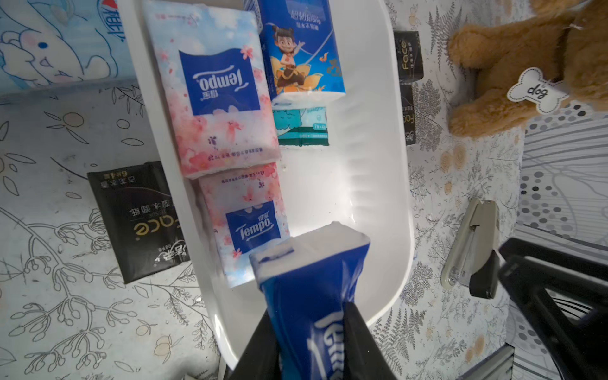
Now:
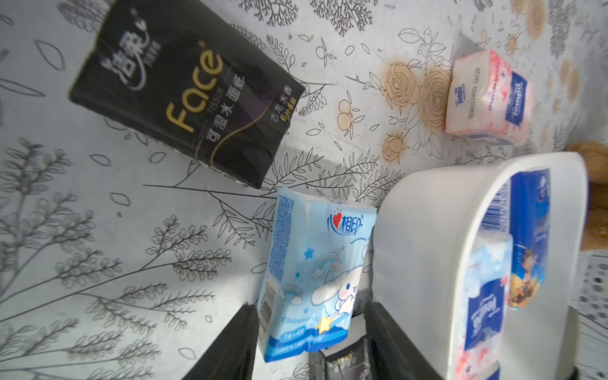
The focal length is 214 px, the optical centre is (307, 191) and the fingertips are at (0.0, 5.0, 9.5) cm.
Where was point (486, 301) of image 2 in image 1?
[227, 72]
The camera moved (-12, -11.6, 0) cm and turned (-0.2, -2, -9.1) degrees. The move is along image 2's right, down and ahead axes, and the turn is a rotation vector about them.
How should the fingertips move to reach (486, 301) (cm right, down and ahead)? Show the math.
In image 1: (227, 72)
Lens distortion: small
Without the rotation = (227, 72) rotated by (0.2, 2, 9.1) degrees = (255, 62)
Shift in y = 62 − 301 = -239 px
Pixels from centre = 62 − 191 = -129 px
Depth = (focal length × move down − pixels from centre × move ahead) ÷ shift = (214 × (-11.6) − (-129) × 0) ÷ (-239) = (-2482.4 − 0) ÷ (-239) = -2482.4 ÷ (-239) = 10.4 cm
Right of the camera ≈ 8.7 cm
Down from the camera ≈ 5.0 cm
Offset = (right, down, depth) − fingertips = (8.7, 5.0, 10.4) − (0.0, 5.0, 9.5) = (8.7, 0.0, 0.9) cm
If I closed now, would that point be between the fingertips? no
